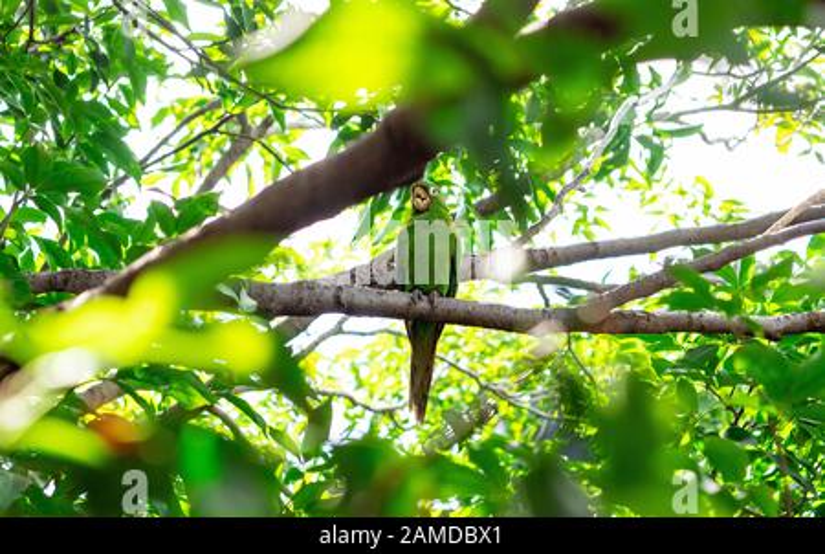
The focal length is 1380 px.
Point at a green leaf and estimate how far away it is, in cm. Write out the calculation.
Pixel: (74, 178)
Edges: (46, 175), (105, 182)
Size in the image = √((105 − 46)² + (182 − 175)²) = 59 px
Physical size ≈ 8.0 cm
Distance from the camera = focal length × physical size / size in the image = 1380 × 8.0 / 59 = 187.1 cm
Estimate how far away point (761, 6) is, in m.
1.16
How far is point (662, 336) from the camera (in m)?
2.08
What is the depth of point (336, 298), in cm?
197.8
